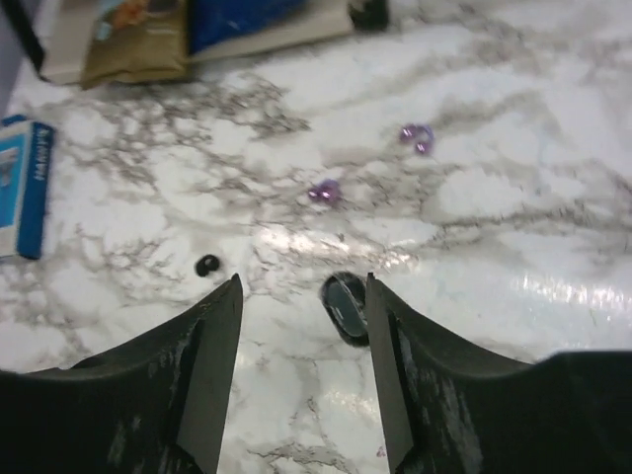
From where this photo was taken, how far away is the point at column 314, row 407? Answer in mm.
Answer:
341 mm.
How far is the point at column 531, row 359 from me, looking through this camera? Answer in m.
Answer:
0.284 m.
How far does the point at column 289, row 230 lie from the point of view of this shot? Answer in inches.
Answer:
15.0 in.
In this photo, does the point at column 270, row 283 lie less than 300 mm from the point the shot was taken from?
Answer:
No.
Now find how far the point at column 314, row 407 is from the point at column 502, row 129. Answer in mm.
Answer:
286 mm.
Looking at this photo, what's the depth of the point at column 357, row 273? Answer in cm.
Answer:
34.6 cm.
